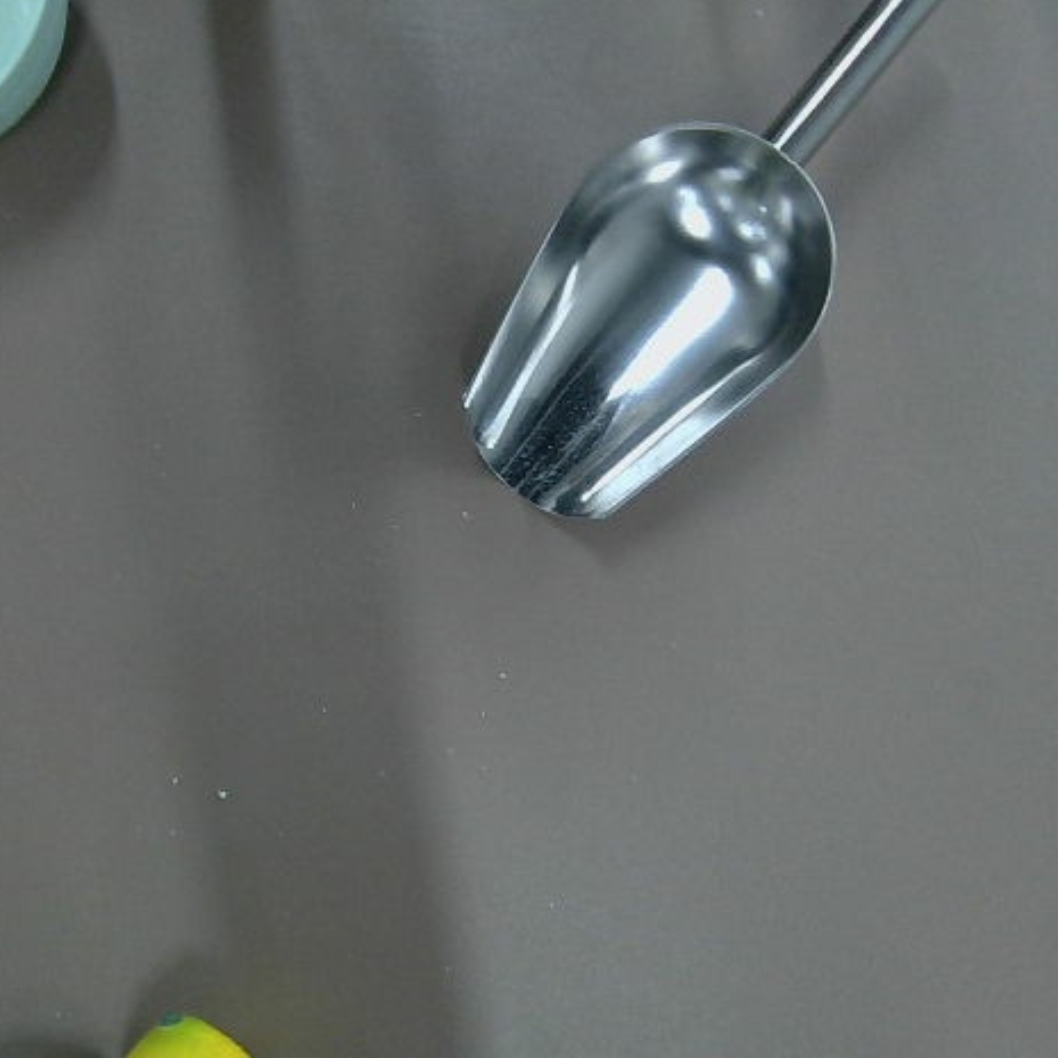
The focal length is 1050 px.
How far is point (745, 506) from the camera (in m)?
0.392
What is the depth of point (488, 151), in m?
0.411
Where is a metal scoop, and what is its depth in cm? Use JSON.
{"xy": [674, 290], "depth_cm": 37.5}
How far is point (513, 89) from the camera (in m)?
0.412
